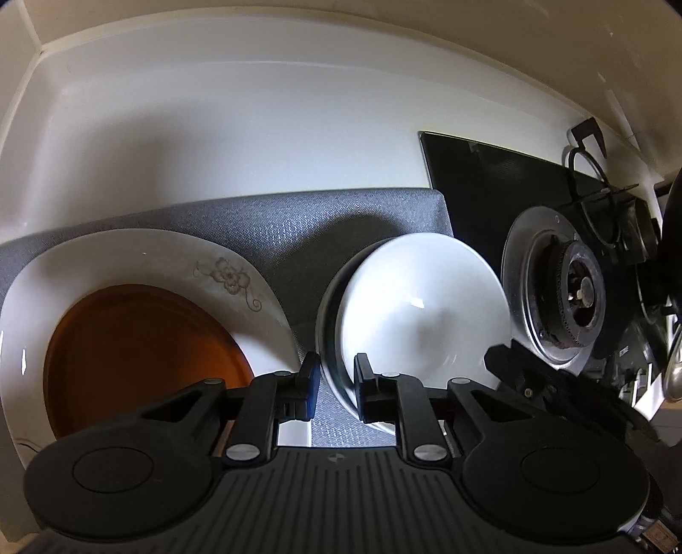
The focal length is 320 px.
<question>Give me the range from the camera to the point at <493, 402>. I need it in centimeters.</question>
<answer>8.1 centimeters.</answer>
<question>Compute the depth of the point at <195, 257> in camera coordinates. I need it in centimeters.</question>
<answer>16.6 centimeters.</answer>
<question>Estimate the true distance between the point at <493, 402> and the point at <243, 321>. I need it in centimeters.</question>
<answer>13.8 centimeters.</answer>
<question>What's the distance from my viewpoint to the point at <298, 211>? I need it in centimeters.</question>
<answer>21.1 centimeters.</answer>
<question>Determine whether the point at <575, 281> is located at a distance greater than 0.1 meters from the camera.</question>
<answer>Yes.</answer>
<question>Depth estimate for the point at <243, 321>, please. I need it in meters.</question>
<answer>0.175 meters.</answer>
